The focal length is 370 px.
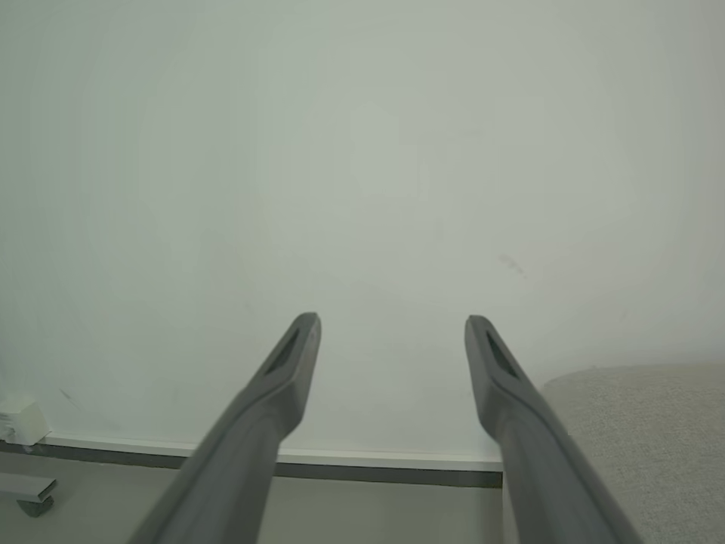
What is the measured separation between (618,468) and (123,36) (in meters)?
0.784

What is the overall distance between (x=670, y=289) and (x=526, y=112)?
32.4 cm

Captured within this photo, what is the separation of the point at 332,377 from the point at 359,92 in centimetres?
45.4

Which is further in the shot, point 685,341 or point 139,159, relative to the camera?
point 139,159

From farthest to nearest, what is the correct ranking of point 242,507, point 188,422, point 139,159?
point 188,422
point 139,159
point 242,507

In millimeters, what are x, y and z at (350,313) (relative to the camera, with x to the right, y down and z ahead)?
(-21, 69, 611)

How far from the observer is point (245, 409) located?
7.6cm

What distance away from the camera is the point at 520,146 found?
1.569 feet

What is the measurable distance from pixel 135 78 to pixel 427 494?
0.834 meters

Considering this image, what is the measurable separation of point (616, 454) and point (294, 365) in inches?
13.35

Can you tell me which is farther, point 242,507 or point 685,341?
point 685,341

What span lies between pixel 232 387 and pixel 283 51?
1.863 ft

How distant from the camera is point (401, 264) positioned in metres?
0.565

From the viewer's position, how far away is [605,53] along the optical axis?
425 millimetres

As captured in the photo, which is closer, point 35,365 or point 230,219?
point 230,219

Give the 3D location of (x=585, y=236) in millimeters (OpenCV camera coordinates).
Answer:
(308, -51, 491)

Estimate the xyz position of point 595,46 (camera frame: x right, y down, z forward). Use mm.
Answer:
(275, -268, 426)

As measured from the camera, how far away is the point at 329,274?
0.597 meters

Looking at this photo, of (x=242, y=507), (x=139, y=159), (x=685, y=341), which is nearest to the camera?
(x=242, y=507)

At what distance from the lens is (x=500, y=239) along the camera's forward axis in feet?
1.705

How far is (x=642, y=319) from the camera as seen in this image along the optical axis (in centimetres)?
50.5

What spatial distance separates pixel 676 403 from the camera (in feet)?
1.027

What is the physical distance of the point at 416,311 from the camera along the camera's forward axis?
0.583 m
